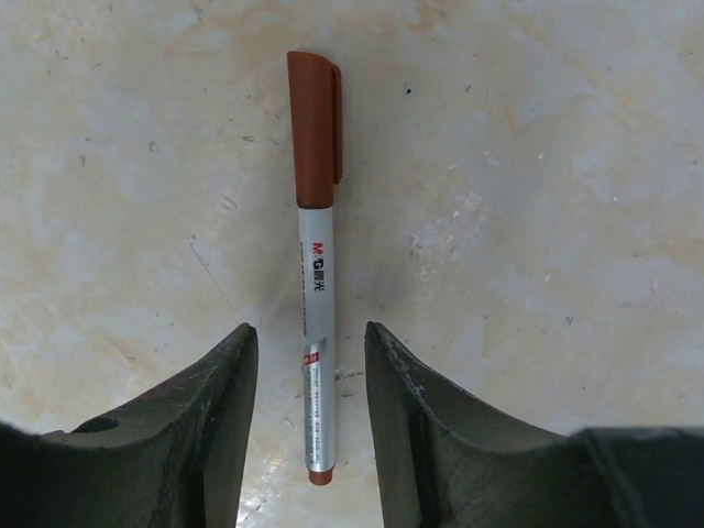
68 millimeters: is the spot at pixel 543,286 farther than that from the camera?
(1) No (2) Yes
2

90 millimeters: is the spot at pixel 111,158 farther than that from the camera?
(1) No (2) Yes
2

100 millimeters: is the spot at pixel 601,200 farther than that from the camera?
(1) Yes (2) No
1

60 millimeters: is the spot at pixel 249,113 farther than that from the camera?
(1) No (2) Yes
2

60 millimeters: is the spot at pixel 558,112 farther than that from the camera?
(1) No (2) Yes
2

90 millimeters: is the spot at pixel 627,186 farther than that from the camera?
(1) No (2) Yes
2

